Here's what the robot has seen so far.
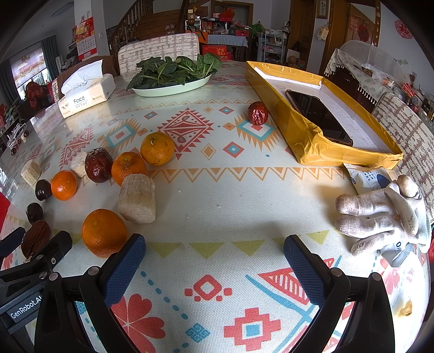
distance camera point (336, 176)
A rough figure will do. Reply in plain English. 0.15 m, roughly.
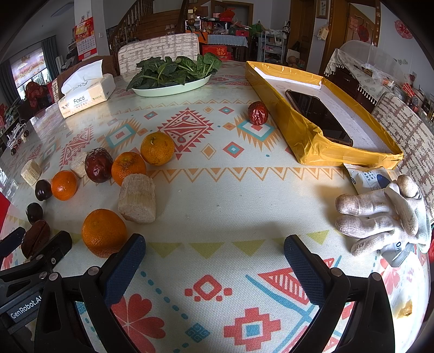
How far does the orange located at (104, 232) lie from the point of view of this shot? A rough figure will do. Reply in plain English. Depth: 0.09 m.
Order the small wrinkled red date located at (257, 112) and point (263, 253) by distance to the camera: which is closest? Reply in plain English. Point (263, 253), by the look of it.
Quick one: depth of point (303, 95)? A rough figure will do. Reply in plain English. It's roughly 0.25 m from the lens.
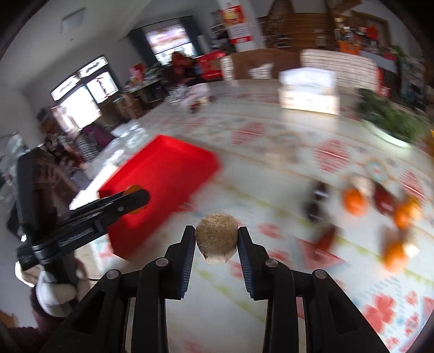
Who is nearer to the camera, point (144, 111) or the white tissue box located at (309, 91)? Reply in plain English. The white tissue box located at (309, 91), it seems.
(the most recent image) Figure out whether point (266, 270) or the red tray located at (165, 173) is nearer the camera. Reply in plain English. Point (266, 270), it seems.
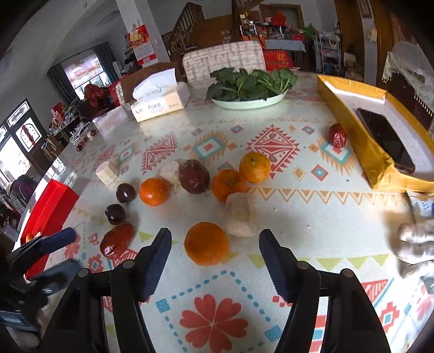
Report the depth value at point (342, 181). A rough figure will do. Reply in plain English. Estimated at 0.15 m.
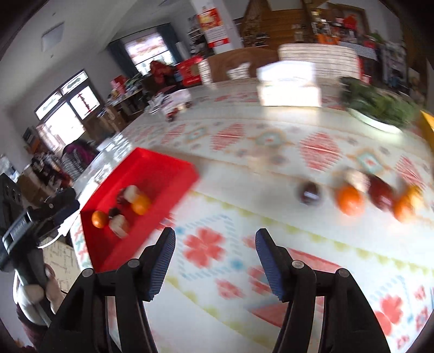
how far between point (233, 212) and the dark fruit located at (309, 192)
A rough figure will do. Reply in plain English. ~0.10 m
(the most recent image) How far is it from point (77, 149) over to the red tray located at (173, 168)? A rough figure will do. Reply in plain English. The distance is about 1.18 m.
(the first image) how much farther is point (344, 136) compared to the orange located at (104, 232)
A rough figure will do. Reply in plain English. 0.09 m, approximately.
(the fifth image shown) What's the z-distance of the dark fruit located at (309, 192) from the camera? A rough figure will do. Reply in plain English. It's 0.17 m away.
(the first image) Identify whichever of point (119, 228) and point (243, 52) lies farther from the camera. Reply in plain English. Looks like point (243, 52).
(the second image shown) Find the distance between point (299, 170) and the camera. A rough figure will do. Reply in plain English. It's roughly 0.16 m from the lens.
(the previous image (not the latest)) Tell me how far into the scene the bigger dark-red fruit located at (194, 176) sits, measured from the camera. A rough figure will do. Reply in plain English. Depth: 0.17 m.
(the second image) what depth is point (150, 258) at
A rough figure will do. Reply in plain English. Maybe 0.11 m.
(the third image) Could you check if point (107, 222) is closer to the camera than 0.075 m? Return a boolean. false
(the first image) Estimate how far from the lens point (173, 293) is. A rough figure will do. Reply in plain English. It's about 0.09 m away.
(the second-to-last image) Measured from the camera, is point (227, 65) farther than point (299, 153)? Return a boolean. true
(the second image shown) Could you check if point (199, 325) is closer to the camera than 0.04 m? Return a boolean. false
